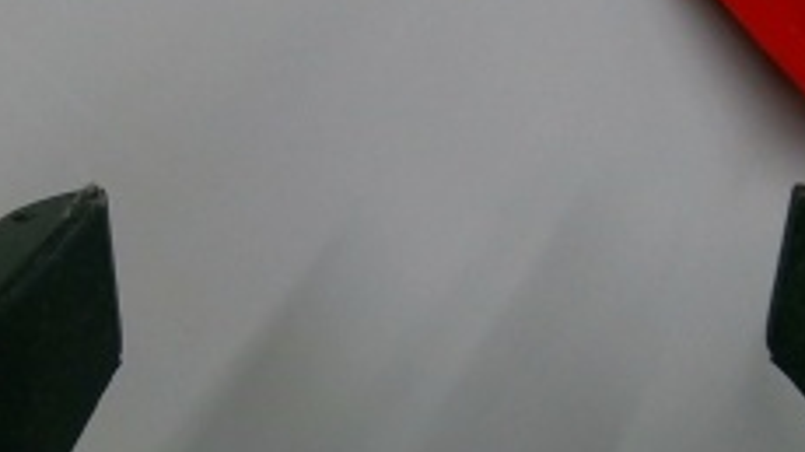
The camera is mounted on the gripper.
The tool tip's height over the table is 21 mm.
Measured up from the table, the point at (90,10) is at 0 mm.
